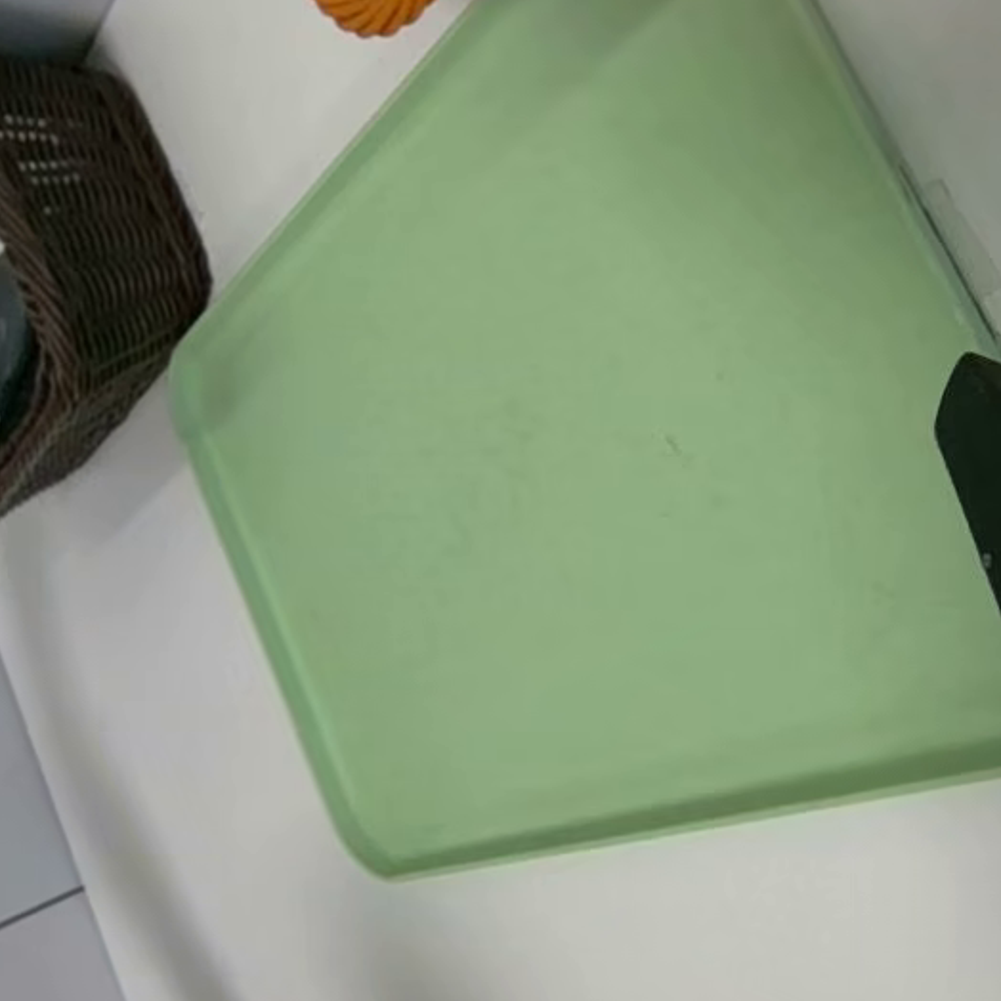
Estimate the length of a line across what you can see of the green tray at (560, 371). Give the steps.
Physical size ≈ 27.5 cm
Edges: (445, 36), (754, 812)
Apparent size = √((754 − 445)² + (812 − 36)²) = 835 px
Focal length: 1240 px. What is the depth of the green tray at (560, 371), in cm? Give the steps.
Depth = focal length × physical size ÷ apparent size = 1240 × 27.5 ÷ 835 = 40.8 cm
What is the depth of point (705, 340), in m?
0.365
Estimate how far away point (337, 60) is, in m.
0.477
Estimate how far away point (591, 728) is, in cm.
43.9
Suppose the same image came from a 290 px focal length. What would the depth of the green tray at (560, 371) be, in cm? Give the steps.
Depth = focal length × physical size ÷ apparent size = 290 × 27.5 ÷ 835 = 9.6 cm
